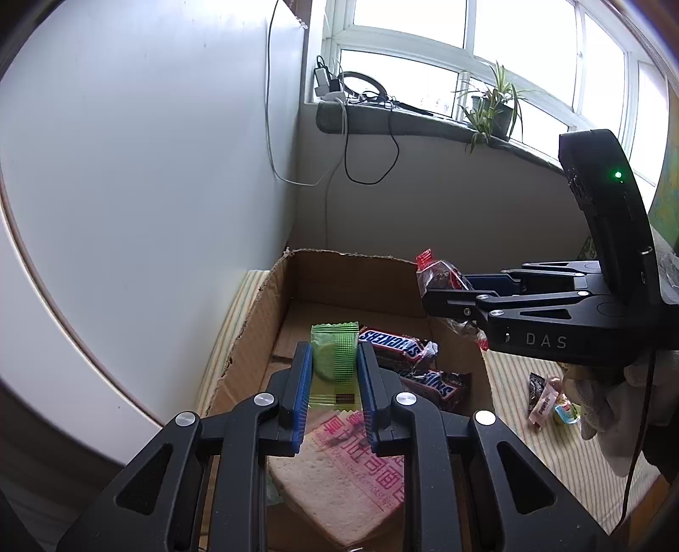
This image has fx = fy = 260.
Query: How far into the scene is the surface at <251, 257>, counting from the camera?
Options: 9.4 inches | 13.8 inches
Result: 13.8 inches
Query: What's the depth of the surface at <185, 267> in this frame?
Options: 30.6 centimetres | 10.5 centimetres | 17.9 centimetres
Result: 17.9 centimetres
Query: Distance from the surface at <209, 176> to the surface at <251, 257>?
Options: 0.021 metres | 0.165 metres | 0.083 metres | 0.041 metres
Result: 0.165 metres
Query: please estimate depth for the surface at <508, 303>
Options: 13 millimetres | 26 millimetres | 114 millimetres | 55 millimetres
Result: 114 millimetres
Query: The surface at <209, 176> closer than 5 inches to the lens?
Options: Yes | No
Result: No
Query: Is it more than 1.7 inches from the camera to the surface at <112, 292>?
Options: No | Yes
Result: Yes
